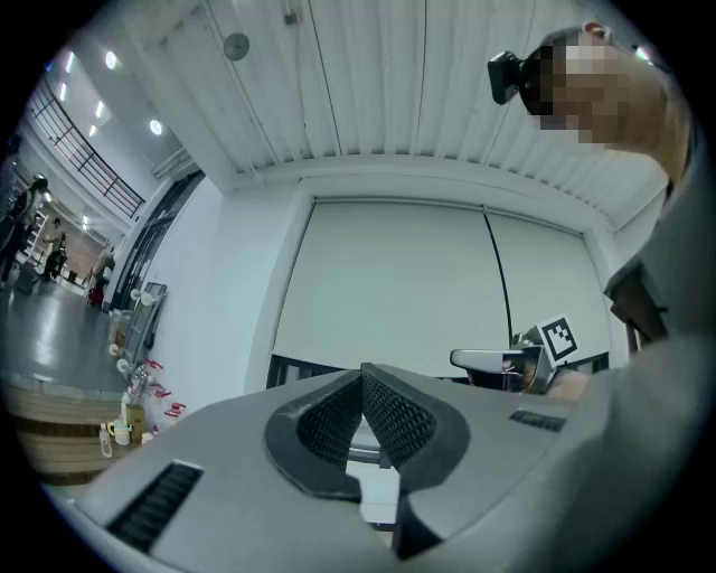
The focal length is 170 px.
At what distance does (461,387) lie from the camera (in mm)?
70

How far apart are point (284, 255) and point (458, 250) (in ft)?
4.421

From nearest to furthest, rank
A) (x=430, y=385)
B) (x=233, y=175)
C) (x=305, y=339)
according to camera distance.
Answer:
(x=430, y=385), (x=305, y=339), (x=233, y=175)

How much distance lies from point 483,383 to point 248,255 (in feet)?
4.745

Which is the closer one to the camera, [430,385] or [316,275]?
[430,385]

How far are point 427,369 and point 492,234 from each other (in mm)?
1268

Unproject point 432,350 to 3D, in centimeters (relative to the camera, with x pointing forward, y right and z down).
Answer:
(97.4, 46.6, 41.7)

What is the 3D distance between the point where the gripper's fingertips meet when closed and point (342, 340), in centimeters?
100.5

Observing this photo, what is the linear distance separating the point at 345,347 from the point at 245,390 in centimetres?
68.3

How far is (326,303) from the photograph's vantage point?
116.4 centimetres

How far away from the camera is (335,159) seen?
4.451 feet

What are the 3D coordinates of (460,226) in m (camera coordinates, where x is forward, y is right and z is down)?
(1.288, 0.881, -0.504)

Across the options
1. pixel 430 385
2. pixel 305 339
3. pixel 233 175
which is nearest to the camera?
pixel 430 385

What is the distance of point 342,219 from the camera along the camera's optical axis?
143.4cm

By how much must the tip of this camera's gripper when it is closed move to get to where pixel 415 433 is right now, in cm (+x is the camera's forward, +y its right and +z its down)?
(-5.0, 1.8, 1.4)

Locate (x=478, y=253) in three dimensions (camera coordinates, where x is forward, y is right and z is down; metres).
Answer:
(1.181, 0.964, -0.252)

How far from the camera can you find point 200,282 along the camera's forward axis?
1.109 metres

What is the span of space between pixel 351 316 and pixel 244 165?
1.982 metres

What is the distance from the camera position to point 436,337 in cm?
100.0

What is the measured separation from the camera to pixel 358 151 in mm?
1322

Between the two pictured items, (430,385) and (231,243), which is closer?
(430,385)

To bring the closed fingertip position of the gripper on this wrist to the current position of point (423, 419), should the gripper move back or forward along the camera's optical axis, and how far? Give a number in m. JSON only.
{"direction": "back", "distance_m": 0.052}

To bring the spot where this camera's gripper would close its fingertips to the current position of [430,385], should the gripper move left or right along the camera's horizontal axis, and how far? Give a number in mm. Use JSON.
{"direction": "right", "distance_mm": 30}

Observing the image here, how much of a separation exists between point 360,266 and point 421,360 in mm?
766

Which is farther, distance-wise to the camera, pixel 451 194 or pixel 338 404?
pixel 451 194

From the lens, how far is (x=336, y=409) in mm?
76

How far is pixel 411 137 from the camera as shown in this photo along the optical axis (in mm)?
1124
